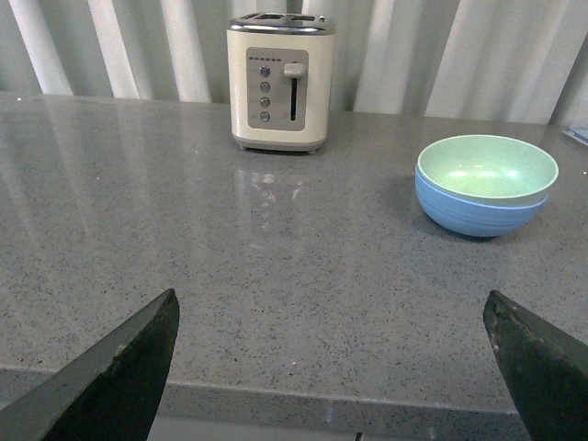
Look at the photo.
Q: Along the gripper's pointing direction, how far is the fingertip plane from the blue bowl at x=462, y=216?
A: About 25.0cm.
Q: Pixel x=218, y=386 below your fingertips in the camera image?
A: Yes.
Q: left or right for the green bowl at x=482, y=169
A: Right.
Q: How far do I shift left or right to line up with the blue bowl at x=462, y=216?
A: 16.4cm right.
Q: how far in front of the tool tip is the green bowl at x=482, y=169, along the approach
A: About 35.1cm.
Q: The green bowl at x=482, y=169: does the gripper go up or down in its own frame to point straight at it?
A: Down.
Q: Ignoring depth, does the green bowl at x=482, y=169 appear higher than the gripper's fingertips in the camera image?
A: Yes.
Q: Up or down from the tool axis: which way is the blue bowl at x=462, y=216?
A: Down.
